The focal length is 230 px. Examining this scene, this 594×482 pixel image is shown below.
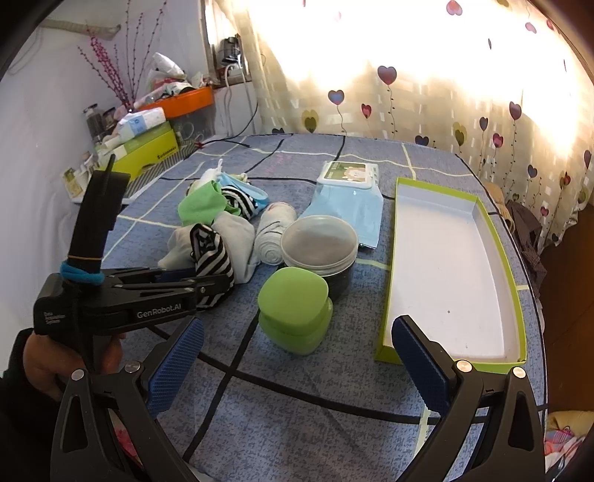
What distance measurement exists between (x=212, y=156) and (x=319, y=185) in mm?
444

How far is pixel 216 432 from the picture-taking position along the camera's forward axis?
133 mm

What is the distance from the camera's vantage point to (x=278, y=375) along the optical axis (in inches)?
6.78

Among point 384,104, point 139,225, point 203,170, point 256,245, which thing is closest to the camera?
point 256,245

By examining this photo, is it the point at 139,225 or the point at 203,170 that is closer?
the point at 139,225

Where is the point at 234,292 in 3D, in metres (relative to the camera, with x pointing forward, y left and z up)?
(0.238, 0.067, -0.044)

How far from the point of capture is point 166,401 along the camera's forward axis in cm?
6.1

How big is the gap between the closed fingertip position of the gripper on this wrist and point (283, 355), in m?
0.079

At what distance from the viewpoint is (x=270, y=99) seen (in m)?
0.581

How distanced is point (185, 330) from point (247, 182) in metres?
0.341

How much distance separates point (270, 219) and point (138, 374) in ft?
0.702

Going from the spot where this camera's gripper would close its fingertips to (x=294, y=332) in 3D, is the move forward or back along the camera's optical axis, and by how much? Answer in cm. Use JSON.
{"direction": "forward", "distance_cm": 2.1}

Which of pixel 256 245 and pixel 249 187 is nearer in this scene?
pixel 256 245

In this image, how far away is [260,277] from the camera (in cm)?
25.1

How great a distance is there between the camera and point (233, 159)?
0.523 metres

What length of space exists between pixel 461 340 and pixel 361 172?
22.5cm

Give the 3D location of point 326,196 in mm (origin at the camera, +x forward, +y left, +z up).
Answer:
(241, -32, 61)

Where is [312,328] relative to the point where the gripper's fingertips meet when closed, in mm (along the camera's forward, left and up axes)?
(22, -10, -16)

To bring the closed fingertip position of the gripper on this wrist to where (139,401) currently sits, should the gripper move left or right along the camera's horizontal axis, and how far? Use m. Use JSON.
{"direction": "left", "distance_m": 0.049}

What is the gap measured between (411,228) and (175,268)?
30.3 centimetres

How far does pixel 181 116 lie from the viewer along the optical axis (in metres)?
0.627

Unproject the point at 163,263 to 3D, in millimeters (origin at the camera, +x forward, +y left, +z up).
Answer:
(229, 152, -13)

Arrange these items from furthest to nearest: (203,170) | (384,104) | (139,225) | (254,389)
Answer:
(384,104) → (203,170) → (139,225) → (254,389)

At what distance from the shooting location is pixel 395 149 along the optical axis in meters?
0.506

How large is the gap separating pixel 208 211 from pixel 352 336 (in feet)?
0.724

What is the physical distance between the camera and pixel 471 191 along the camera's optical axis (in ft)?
1.110
